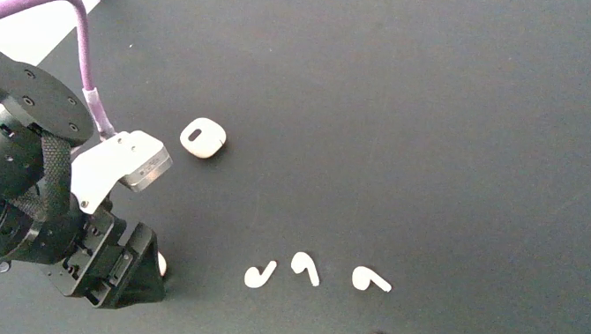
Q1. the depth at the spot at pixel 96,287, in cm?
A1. 27.9 cm.

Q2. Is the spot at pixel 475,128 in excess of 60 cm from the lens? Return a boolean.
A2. False

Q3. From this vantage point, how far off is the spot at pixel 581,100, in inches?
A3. 14.4 in.

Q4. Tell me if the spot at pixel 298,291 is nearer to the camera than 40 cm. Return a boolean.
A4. True

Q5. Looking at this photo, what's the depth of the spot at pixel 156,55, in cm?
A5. 60.3 cm.

